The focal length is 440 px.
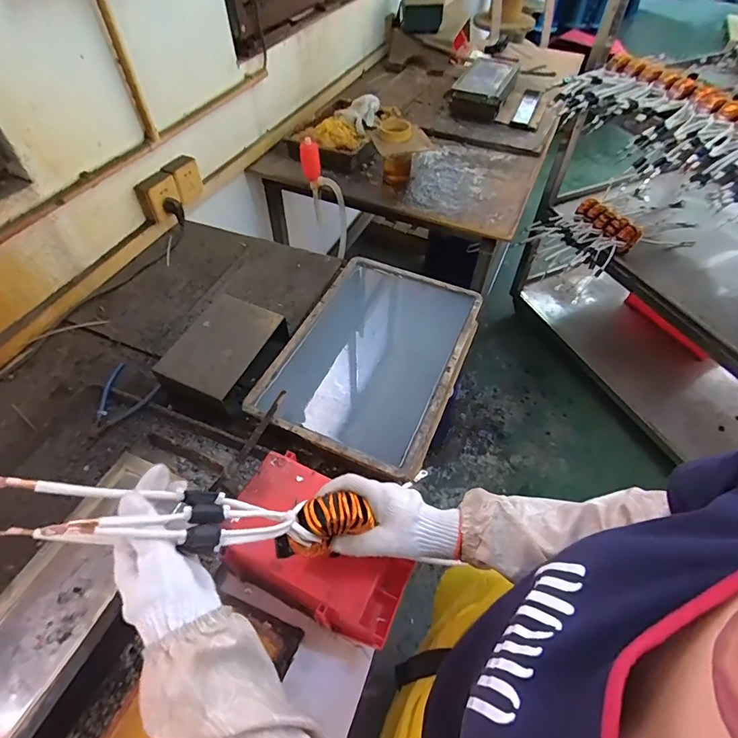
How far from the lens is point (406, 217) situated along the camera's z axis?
122.7 centimetres

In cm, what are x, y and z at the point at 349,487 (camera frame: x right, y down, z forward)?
(-2.0, 12.7, 46.7)

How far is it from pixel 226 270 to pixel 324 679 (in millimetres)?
827

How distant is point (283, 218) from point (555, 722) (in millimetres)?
1460

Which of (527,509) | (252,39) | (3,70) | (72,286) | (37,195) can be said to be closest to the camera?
(527,509)

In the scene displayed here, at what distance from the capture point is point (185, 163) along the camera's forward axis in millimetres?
1084

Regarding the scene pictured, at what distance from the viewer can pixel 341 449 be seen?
26.09 inches

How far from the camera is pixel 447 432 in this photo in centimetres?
162.4

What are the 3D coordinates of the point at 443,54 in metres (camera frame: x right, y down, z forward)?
(0.298, -1.249, 1.738)

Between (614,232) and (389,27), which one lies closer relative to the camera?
(614,232)

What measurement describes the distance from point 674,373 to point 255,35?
1789 millimetres

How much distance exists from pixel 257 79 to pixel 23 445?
1113mm

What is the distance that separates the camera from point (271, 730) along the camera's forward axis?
31.9 cm

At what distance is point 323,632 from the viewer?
0.565 meters

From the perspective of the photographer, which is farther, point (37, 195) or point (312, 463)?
point (37, 195)

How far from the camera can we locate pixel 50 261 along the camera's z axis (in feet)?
2.874

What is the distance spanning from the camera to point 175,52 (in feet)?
3.335

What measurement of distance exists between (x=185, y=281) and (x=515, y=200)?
2.897 feet

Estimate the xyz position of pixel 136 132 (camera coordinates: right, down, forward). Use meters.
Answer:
(-0.507, -0.516, 0.953)

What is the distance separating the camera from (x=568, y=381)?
1.756m

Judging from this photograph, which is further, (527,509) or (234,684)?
(527,509)

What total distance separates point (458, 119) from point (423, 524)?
58.17 inches

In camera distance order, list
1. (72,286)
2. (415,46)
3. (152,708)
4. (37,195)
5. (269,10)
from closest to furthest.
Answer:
(152,708)
(37,195)
(72,286)
(269,10)
(415,46)
